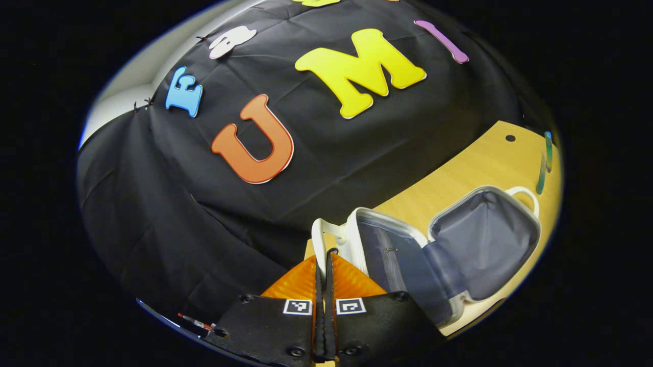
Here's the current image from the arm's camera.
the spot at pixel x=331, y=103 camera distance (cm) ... 42.3
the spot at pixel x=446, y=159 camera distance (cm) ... 46.6
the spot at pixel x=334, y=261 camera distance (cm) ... 12.5
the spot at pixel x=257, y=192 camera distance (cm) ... 56.4
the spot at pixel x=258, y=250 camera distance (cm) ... 59.5
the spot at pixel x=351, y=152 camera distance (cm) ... 48.5
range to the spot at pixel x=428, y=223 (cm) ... 39.3
